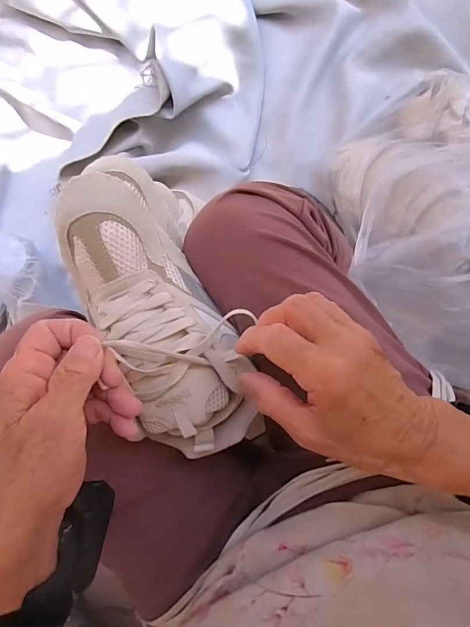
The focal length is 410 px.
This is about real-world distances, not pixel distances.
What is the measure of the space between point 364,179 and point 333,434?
497 mm

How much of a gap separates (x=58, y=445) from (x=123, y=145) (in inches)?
25.66

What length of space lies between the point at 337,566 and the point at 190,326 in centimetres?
19.7

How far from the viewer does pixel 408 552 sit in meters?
0.280

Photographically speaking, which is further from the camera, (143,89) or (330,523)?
(143,89)

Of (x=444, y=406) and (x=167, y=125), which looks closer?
(x=444, y=406)

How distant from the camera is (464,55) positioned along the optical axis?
733 millimetres

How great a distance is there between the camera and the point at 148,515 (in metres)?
0.340

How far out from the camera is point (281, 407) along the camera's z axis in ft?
0.825

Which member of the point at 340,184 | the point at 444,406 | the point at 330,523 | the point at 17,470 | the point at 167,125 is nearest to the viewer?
the point at 17,470

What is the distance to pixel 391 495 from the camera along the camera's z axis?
0.333 metres

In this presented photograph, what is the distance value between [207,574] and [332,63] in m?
0.809

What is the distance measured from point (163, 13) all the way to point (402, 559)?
90.7 centimetres

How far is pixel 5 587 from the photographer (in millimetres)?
209

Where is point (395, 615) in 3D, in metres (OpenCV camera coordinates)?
(0.094, 0.176, 0.242)

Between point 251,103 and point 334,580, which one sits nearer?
point 334,580

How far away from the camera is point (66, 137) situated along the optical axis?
0.804 m

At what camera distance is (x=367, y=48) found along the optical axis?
73.4 centimetres

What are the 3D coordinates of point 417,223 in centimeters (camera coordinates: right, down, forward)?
(25.1, -12.4, 56.9)

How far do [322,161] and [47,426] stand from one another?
2.192 ft

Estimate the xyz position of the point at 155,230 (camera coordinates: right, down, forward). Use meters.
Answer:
(-0.061, -0.064, 0.320)

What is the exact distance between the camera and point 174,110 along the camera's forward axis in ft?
2.313

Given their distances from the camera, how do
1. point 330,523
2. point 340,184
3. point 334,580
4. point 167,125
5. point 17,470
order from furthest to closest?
point 167,125
point 340,184
point 330,523
point 334,580
point 17,470
